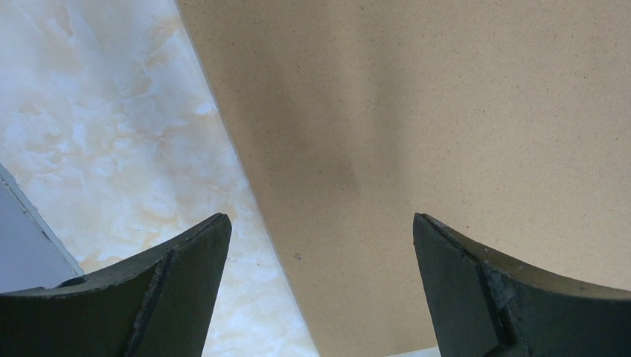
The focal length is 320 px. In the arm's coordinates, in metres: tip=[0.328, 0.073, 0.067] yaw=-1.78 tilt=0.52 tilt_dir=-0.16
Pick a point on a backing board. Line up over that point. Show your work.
Backing board: pixel (446, 111)
Going straight down, the gripper lands at: (323, 182)
Error right in the picture ≈ 0.070 m
Error up in the picture ≈ 0.042 m
Picture right, in the arm's axes = (cos(yaw), sin(yaw)) = (cos(-1.78), sin(-1.78)) = (-0.208, -0.978)
Picture up, in the arm's axes = (-sin(yaw), cos(yaw)) = (0.978, -0.208)
Move = error right × picture right + error up × picture up = 0.070 × (-0.208, -0.978) + 0.042 × (0.978, -0.208) = (0.027, -0.077) m
Target = tip + move = (0.328, 0.073) + (0.027, -0.077) = (0.355, -0.004) m
Distance to move = √(0.027² + (-0.077)²) = 0.082 m
Already lined up (within 0.02 m)? 0.082 ≥ 0.02, so no
